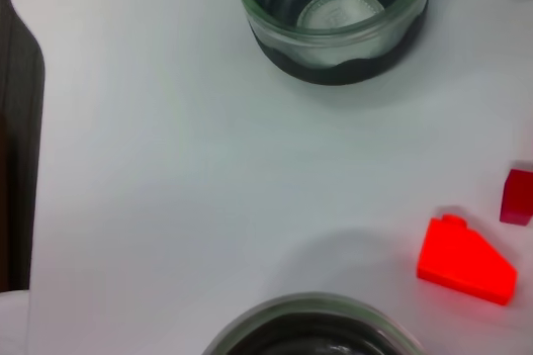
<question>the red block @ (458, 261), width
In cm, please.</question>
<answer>2.1</answer>
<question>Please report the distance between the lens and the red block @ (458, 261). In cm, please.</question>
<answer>21.6</answer>
